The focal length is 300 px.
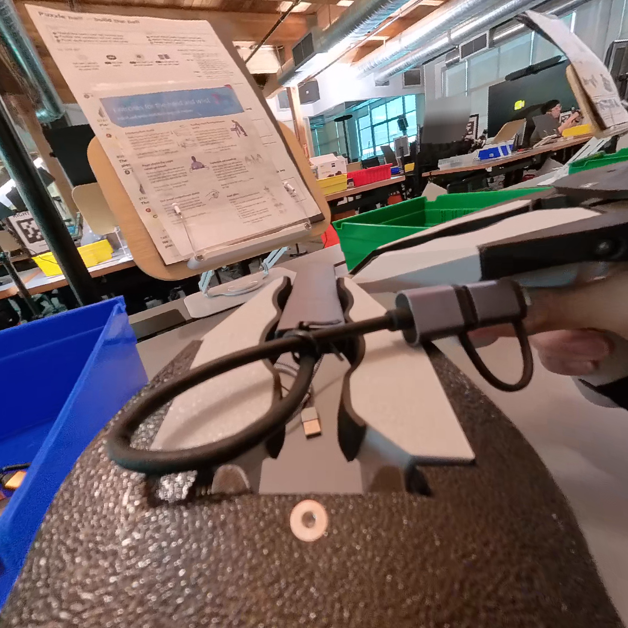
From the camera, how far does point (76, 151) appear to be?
126.5 cm

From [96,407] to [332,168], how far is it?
271.4cm

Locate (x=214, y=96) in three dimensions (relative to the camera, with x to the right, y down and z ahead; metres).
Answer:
(-0.170, -0.374, 0.518)

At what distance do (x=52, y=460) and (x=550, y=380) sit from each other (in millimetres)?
309

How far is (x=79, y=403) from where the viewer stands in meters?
0.15

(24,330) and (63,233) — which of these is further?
(63,233)

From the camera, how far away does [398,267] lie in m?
0.14

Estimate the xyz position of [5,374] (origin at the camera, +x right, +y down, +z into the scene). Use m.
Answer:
(-0.305, 0.060, 0.297)

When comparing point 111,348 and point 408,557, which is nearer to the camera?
point 408,557

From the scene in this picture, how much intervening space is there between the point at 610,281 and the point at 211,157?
524mm

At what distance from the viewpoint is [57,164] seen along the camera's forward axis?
4826mm

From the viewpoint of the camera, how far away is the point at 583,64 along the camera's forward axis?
0.92 meters

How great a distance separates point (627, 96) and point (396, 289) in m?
2.69

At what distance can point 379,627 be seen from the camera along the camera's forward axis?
0.131ft

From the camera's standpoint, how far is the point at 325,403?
0.26 meters

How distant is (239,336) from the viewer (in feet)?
0.32

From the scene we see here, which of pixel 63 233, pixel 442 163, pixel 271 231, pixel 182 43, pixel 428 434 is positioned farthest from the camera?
pixel 442 163

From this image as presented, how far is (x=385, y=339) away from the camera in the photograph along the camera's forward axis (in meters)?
0.10

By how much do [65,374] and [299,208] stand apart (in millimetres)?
408

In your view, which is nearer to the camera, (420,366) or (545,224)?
(420,366)

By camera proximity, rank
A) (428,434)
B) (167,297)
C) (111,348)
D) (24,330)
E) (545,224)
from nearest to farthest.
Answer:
(428,434), (545,224), (111,348), (24,330), (167,297)

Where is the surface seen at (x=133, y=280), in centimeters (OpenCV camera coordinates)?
(-97.9, -18.3, 163.2)

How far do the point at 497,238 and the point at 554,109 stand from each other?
20.063 feet
